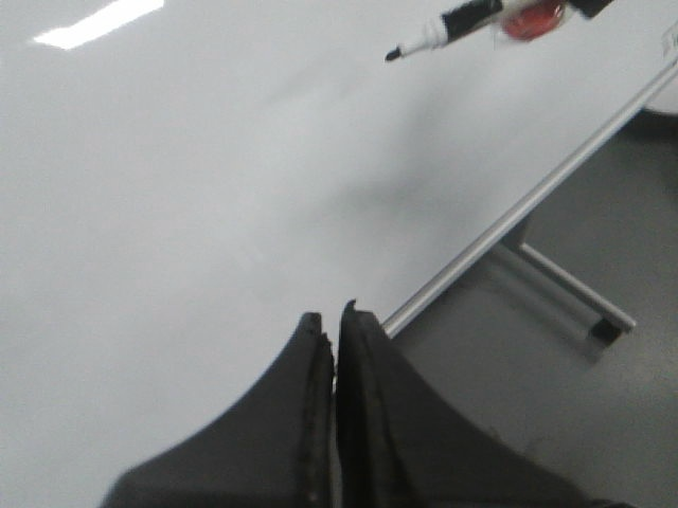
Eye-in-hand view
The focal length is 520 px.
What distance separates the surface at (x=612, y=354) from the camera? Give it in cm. 122.6 centimeters.
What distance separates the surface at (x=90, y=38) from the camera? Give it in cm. 27.6 centimeters.
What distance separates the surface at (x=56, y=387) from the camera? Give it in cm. 29.8 centimeters.
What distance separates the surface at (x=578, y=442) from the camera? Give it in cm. 110.0 centimeters.
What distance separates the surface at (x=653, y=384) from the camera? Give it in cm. 117.9 centimeters.
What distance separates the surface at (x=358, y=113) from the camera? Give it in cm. 38.0 centimeters.
